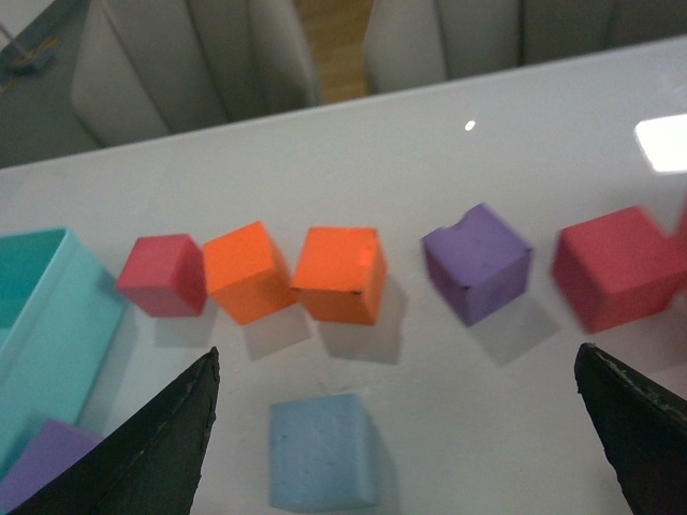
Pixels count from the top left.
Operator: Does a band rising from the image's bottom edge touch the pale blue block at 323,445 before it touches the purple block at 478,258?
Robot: yes
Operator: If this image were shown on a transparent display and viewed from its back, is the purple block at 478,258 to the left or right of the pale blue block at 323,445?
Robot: left
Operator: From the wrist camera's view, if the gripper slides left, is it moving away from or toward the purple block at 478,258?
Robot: away from
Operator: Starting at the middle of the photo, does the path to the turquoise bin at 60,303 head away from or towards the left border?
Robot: towards
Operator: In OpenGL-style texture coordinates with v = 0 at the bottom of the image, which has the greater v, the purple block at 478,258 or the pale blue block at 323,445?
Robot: the purple block
